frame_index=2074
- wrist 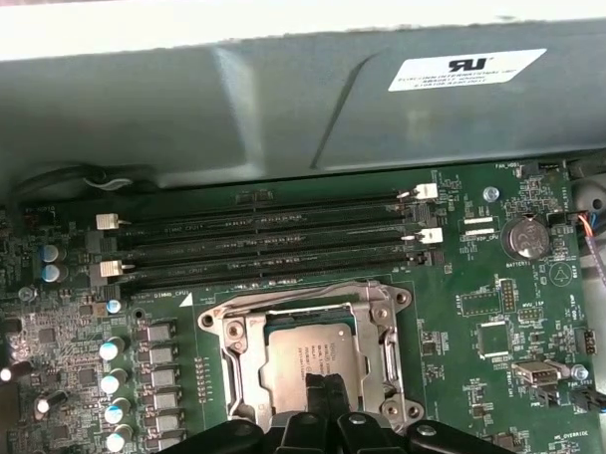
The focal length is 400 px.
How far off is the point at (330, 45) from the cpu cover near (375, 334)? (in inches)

5.6 in

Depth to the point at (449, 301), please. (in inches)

7.7 in

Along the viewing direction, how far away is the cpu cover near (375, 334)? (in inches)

7.2 in

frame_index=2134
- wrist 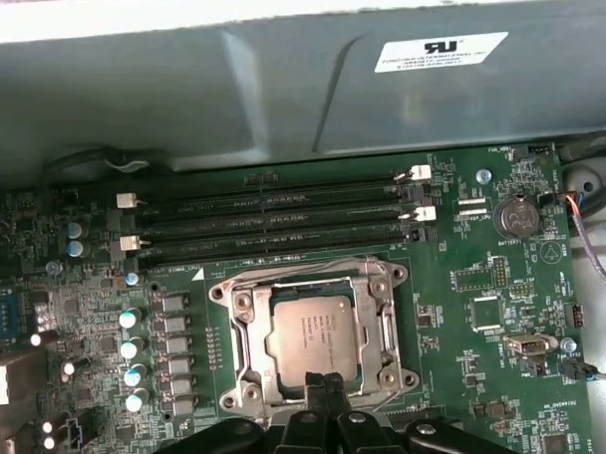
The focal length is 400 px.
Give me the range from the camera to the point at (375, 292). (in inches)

7.8 in

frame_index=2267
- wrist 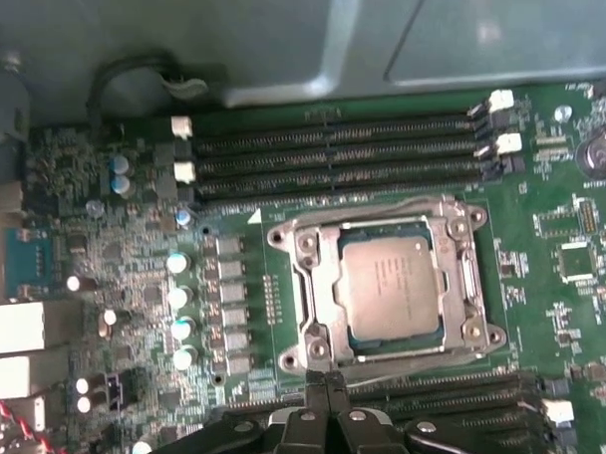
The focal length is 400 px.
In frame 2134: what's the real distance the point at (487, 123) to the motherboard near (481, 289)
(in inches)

3.4 in

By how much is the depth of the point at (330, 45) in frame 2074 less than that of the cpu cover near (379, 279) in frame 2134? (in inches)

5.0 in

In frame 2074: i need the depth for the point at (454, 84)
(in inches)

3.8 in

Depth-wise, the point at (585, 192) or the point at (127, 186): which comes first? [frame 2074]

The point at (127, 186)

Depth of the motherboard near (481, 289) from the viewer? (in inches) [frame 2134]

8.2 in

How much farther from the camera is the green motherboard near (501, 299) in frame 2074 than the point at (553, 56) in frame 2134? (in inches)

3.4 in

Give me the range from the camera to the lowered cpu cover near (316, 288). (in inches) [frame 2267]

6.8 in

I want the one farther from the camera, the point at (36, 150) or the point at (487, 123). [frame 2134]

The point at (487, 123)

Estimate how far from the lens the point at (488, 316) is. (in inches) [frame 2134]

8.2 in

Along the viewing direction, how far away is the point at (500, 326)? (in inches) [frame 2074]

7.7 in

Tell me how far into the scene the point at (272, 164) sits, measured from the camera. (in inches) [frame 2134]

8.2 in

